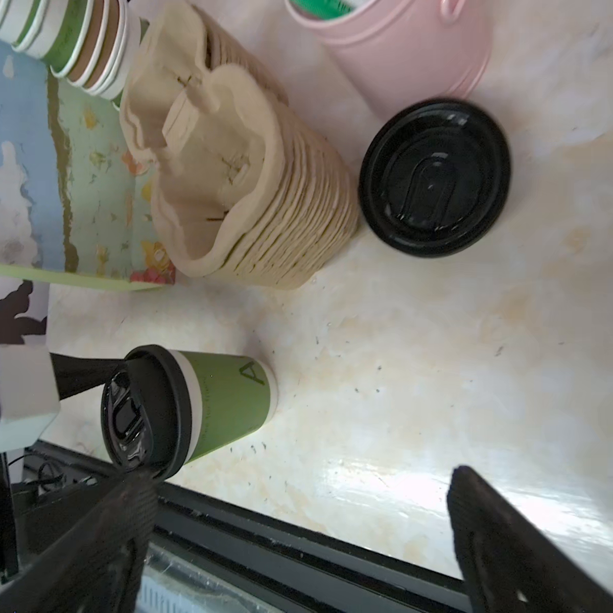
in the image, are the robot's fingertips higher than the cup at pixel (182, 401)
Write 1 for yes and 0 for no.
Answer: 0.
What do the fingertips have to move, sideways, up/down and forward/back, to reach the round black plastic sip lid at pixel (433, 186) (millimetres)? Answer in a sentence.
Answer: The fingertips need to go 92 millimetres to the right, 43 millimetres up and 170 millimetres forward.
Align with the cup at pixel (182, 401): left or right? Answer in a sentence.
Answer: Pretty sure it's left.
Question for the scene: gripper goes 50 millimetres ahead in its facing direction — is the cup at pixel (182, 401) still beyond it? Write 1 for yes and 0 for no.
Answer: 1
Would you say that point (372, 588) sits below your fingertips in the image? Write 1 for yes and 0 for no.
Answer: 1.
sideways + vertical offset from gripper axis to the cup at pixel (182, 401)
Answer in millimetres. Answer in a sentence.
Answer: To line the gripper up with the cup at pixel (182, 401) in its own frame, it should move 74 millimetres to the left and 74 millimetres down.
